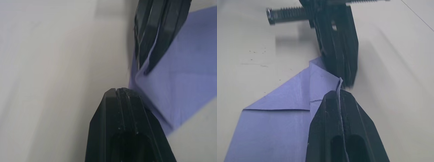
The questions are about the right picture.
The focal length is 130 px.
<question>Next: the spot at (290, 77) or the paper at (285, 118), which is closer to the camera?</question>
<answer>paper at (285, 118)</answer>
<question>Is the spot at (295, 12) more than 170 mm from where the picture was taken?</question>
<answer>no</answer>
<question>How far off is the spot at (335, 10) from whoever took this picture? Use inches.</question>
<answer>4.6</answer>
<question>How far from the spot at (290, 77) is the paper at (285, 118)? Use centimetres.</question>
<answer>3.8</answer>
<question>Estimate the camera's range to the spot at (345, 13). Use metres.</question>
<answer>0.117</answer>
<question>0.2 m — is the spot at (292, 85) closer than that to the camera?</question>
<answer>yes</answer>
